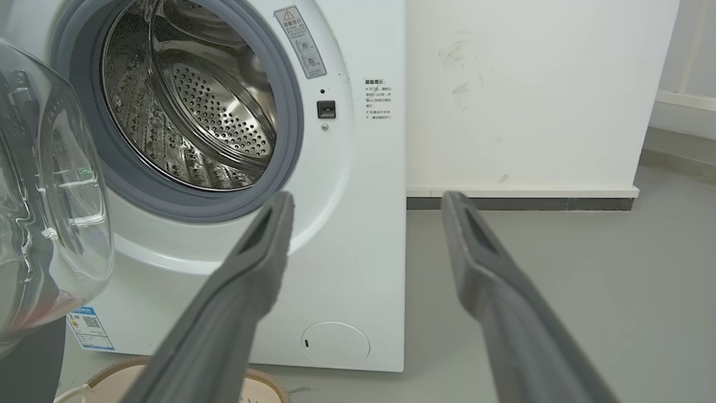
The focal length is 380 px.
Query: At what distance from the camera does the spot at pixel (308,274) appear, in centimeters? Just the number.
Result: 57
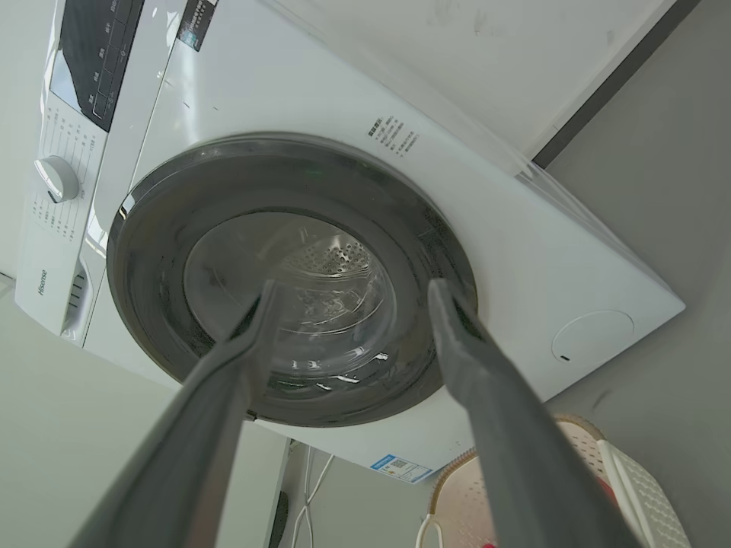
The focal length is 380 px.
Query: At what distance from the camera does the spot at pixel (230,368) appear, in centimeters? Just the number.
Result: 8
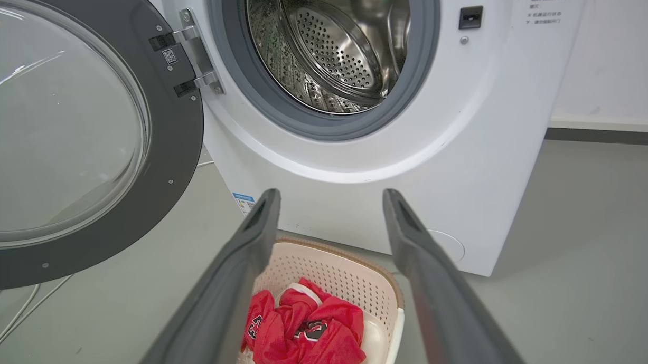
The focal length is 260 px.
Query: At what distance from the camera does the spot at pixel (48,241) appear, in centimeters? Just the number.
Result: 38
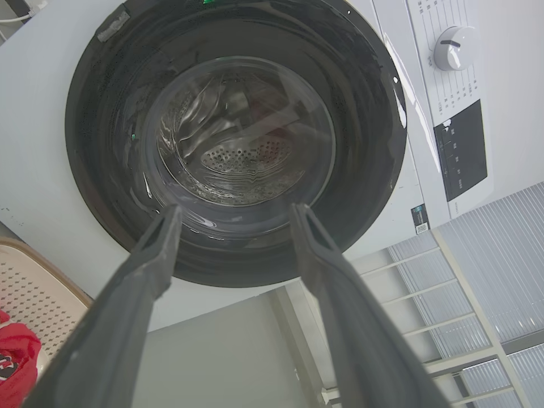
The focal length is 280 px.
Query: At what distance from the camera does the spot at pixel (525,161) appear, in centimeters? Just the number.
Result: 53
